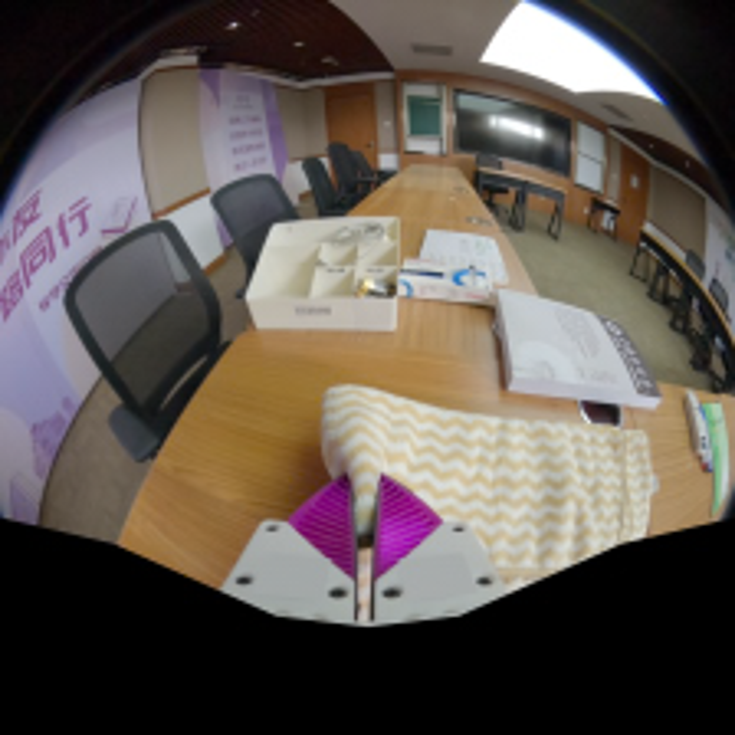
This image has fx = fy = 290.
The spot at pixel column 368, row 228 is 10.5cm above the table.
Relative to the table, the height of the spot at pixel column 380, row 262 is 7.1cm.
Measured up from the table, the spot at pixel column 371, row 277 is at 6.2cm.
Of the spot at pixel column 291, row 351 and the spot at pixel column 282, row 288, the spot at pixel column 291, row 351 is lower.
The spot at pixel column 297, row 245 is 8.5cm above the table.
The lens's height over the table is 24.8cm.
